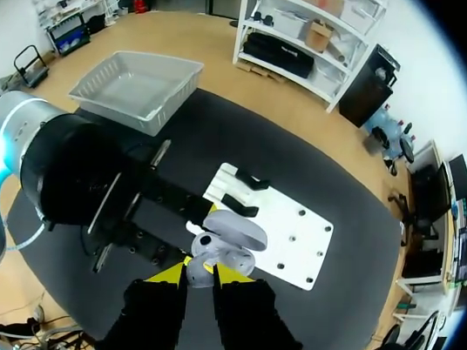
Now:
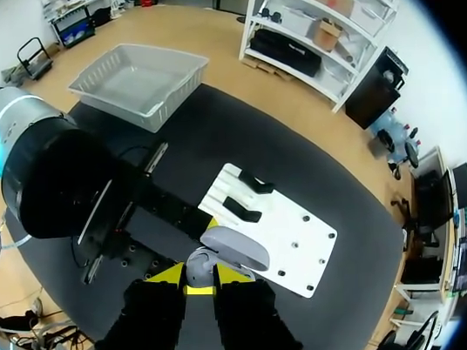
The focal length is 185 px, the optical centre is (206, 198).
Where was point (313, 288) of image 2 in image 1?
[312, 280]
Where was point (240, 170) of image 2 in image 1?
[236, 168]
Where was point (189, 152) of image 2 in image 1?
[187, 154]
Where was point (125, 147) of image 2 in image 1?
[125, 150]
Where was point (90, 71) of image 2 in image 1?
[89, 78]
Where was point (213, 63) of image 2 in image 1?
[208, 68]
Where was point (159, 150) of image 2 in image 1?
[162, 146]
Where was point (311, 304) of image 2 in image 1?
[311, 296]
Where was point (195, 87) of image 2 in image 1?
[191, 92]
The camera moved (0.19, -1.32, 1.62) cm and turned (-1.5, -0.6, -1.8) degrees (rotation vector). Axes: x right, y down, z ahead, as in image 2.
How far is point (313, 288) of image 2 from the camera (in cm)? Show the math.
Match in image 1: (312, 280)
Lens distortion: too large to triangulate
Estimated depth ≈ 29.8 cm
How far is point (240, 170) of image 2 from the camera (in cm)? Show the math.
Match in image 1: (236, 168)
Lens distortion: small
Without the rotation = (236, 168) rotated by (1.5, 0.6, 1.8) degrees = (239, 164)
Disparity in y = 164 − 170 = -6 px, too small to triangulate
Estimated depth ≈ 35.9 cm
